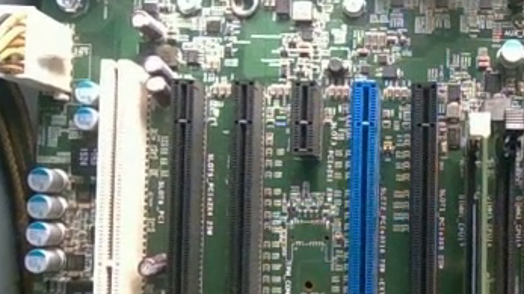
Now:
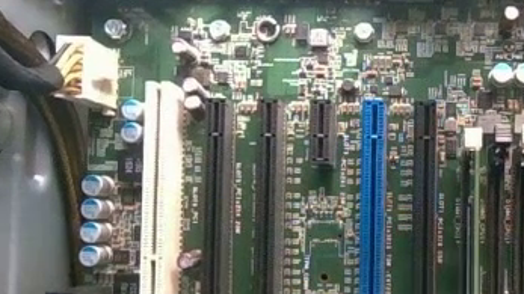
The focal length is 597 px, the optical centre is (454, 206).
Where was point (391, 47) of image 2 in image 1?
[386, 22]
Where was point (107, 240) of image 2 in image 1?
[59, 243]
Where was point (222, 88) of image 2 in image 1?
[192, 68]
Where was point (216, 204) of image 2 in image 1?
[184, 201]
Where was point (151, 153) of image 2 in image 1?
[108, 142]
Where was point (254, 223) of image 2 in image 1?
[228, 224]
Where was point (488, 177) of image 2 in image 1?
[497, 170]
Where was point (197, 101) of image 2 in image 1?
[161, 83]
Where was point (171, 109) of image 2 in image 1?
[131, 92]
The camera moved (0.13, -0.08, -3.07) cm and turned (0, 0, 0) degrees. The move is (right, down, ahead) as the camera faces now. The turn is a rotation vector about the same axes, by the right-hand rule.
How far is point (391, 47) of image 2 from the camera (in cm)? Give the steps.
Same point in image 1: (386, 22)
Lens distortion: small
Corrected for the turn = (386, 22) rotated by (0, 0, 0) degrees = (386, 22)
Shift in y = 22 - 47 = -25 px
Pixels from centre = 22 - 206 = -184 px
Depth = (focal length * move down - pixels from centre * move ahead) / shift = (597 * (-0.08) - (-184) * (-3.07)) / (-25) = (-47.76 - 564.88) / (-25) = -612.64 / (-25) = 24.5 cm
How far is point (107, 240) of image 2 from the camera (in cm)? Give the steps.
Same point in image 1: (59, 243)
Lens distortion: too large to triangulate
Depth ~ 23.5 cm
